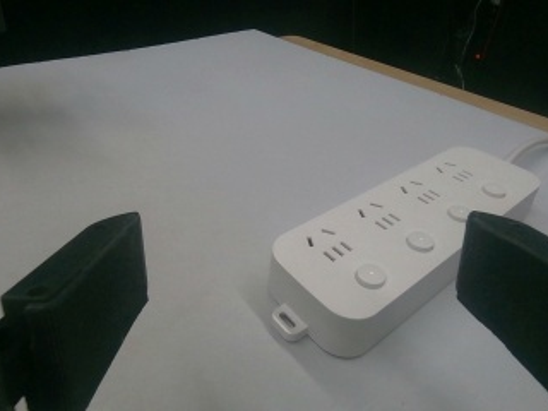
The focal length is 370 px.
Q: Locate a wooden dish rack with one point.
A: I can't tell, because I don't see any wooden dish rack.
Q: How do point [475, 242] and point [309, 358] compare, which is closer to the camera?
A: point [475, 242]
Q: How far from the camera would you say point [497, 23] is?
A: 160.8 centimeters
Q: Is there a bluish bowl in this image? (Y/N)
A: N
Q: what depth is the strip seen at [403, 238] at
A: 21.0 centimeters
